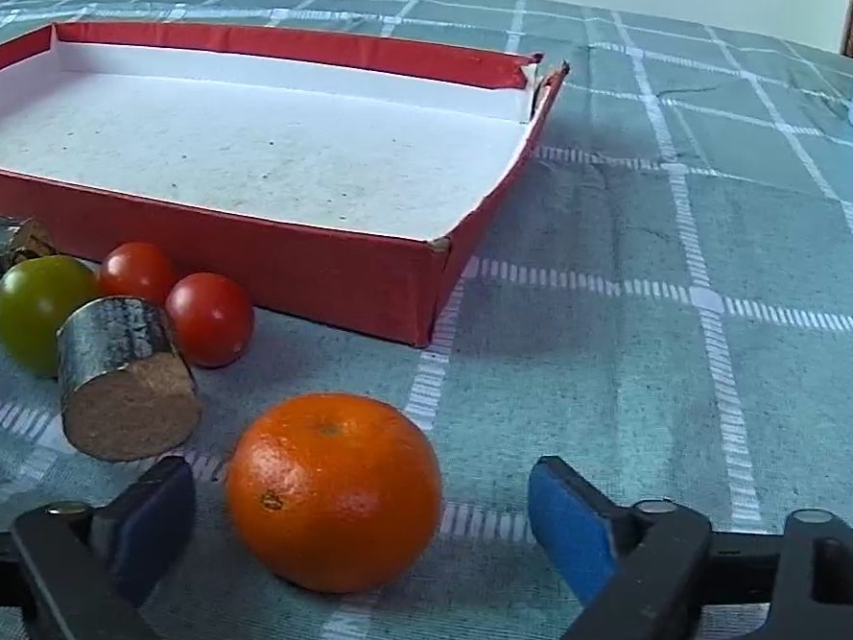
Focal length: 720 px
In the image, the green tomato seen at [35, 294] is, relative to the orange seen at [334, 484], on the left.
The green tomato seen at [35, 294] is the target; the vertical direction the orange seen at [334, 484] needs to travel in the image is up.
toward the orange seen at [334, 484], the camera-relative depth direction for the green tomato seen at [35, 294]: closer
